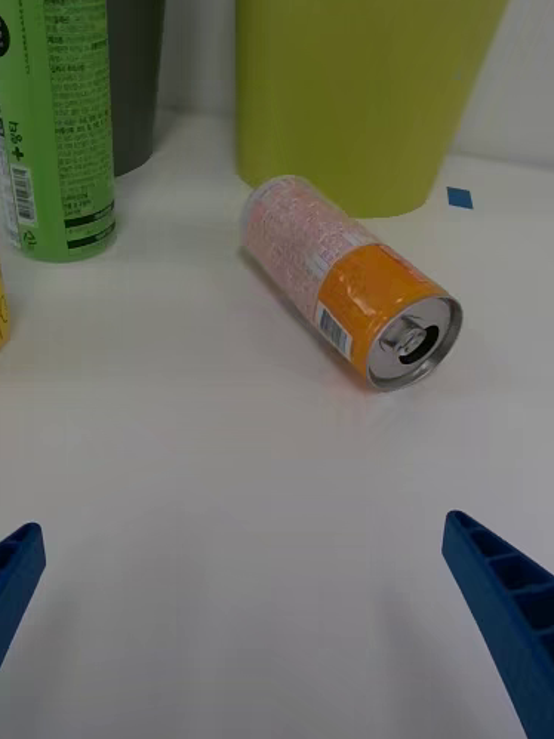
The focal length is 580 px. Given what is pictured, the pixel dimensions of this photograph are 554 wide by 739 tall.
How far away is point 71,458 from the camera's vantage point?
22.1 centimetres

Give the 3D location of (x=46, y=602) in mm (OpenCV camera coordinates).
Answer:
(-72, 73, 178)

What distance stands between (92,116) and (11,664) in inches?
9.66

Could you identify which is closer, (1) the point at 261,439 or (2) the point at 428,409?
(1) the point at 261,439

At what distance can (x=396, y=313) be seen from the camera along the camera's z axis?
0.243 m

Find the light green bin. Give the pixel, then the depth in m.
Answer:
[374,39], 0.337 m

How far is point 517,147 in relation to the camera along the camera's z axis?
542mm

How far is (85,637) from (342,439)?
0.415 ft

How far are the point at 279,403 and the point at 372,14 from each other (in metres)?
0.233

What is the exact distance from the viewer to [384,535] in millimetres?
215

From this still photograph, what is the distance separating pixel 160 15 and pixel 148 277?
20.6cm

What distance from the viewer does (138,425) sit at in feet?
0.782

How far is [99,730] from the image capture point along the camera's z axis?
15.3cm

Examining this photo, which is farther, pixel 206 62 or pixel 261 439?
pixel 206 62

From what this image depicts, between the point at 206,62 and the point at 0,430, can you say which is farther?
the point at 206,62

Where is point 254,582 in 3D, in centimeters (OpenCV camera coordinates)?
(-0.8, 7.1, 19.3)

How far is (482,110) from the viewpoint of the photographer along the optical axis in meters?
0.525

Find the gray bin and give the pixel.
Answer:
(142,22)

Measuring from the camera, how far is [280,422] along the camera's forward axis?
25.1 centimetres
